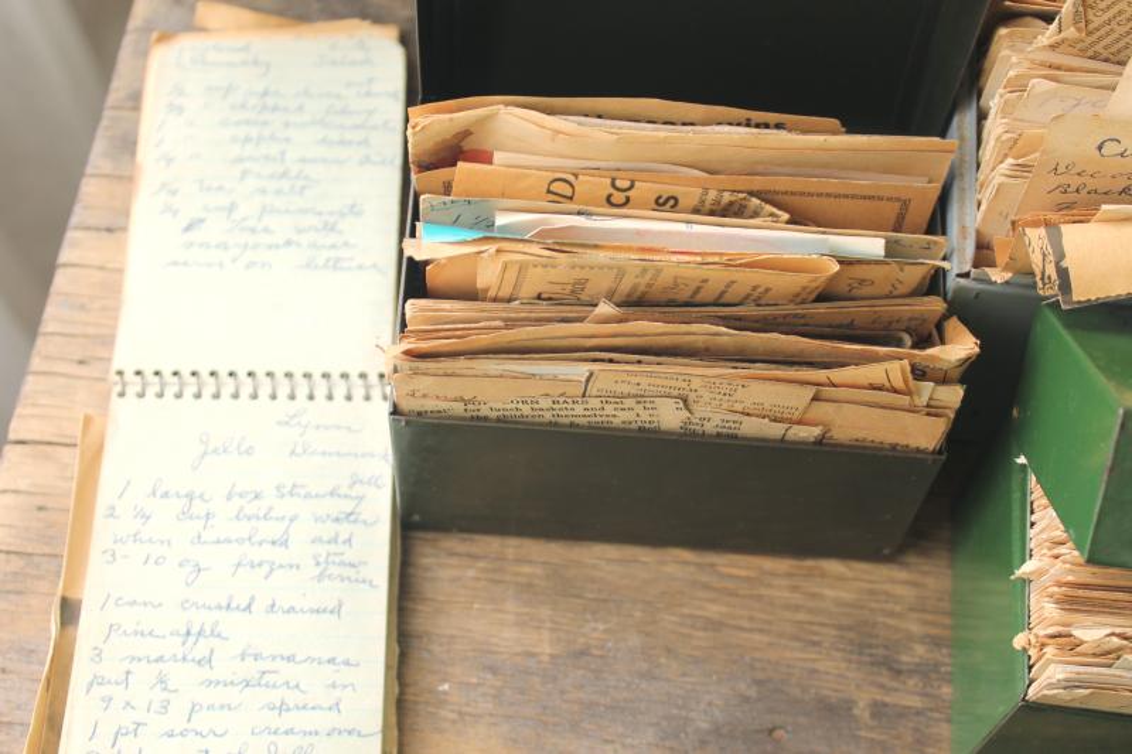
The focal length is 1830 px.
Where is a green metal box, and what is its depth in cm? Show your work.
Location: (653, 484)
Edge pixels: (394, 459), (916, 509)
Apparent span = √((916 - 394)² + (509 - 459)²) = 524 px
True span ≈ 13.0 cm
Depth = focal length · true span / apparent span = 1830 · 13.0 / 524 = 45.4 cm
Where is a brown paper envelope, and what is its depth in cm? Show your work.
Location: (668, 149)
Edge pixels: (409, 132), (948, 157)
Apparent span = √((948 - 409)² + (157 - 132)²) = 540 px
True span ≈ 12.7 cm
Depth = focal length · true span / apparent span = 1830 · 12.7 / 540 = 43.0 cm
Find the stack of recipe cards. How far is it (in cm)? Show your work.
Location: (677, 272)
Edge pixels: (409, 242), (974, 340)
Apparent span = √((974 - 409)² + (340 - 242)²) = 573 px
True span ≈ 13.4 cm
Depth = focal length · true span / apparent span = 1830 · 13.4 / 573 = 42.8 cm
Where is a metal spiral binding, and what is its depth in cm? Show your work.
Location: (252, 384)
Edge pixels: (116, 384), (388, 386)
Apparent span = √((388 - 116)² + (386 - 384)²) = 272 px
True span ≈ 7.2 cm
Depth = focal length · true span / apparent span = 1830 · 7.2 / 272 = 48.4 cm
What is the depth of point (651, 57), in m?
0.479
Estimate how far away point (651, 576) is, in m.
0.475
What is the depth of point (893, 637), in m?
0.469
